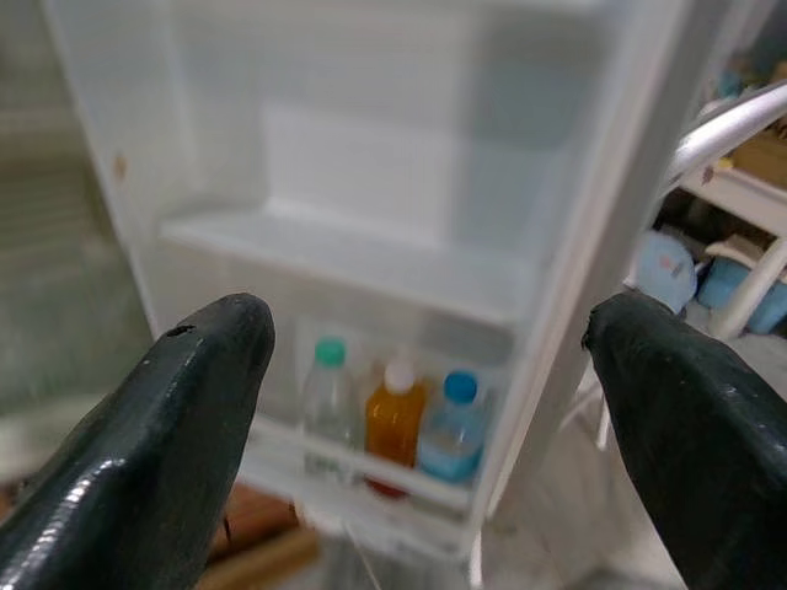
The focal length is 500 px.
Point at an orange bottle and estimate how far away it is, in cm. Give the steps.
Position in the image: (395, 406)
Opposite edges: (365, 406), (421, 416)
Size in the image = √((421 − 365)² + (416 − 406)²) = 57 px
Physical size ≈ 5.7 cm
Depth = focal length × physical size ÷ size in the image = 500 × 5.7 ÷ 57 = 50.0 cm
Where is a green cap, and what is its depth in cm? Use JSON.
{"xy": [328, 350], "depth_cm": 47.7}
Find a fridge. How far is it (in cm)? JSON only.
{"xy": [431, 177], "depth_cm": 37.7}
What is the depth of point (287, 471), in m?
0.569
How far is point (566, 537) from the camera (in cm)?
86.7
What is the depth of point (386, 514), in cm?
53.8
